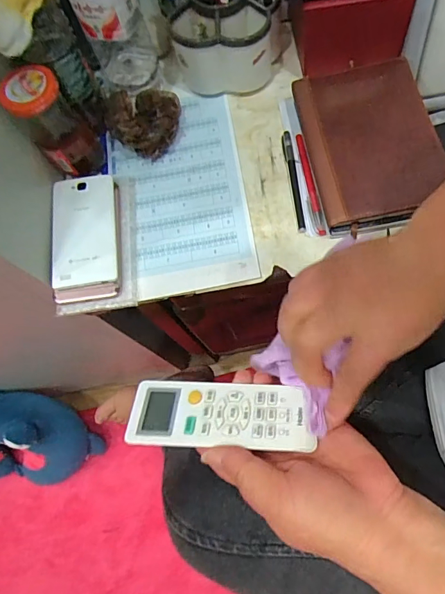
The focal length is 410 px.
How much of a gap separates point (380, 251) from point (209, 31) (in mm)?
379

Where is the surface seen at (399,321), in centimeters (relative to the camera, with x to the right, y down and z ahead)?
(11.3, 1.5, 24.6)

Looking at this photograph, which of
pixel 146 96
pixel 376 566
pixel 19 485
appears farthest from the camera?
pixel 19 485

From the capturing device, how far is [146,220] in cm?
50.8

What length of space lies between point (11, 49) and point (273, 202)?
0.296 meters

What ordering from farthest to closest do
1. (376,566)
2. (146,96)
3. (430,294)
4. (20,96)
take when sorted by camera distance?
1. (146,96)
2. (20,96)
3. (430,294)
4. (376,566)

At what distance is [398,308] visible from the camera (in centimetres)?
24.5

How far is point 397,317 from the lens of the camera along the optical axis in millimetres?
245

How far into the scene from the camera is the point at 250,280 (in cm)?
46.4

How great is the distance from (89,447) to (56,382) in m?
0.161

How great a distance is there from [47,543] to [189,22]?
1057 mm

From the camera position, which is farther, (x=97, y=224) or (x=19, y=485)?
(x=19, y=485)

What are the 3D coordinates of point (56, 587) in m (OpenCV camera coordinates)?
(-0.347, 0.621, 0.945)

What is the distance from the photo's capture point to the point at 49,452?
0.906 metres

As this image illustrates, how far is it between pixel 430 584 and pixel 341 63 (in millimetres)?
545

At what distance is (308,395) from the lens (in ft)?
0.934

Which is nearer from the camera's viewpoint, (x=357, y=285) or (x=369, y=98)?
(x=357, y=285)

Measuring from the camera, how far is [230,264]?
471 millimetres

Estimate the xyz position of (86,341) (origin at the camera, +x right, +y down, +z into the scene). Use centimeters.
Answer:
(-28.6, 9.4, 92.6)

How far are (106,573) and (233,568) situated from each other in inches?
29.29

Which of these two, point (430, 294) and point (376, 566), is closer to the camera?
point (376, 566)

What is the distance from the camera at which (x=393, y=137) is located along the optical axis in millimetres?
450

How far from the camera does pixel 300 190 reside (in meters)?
0.483
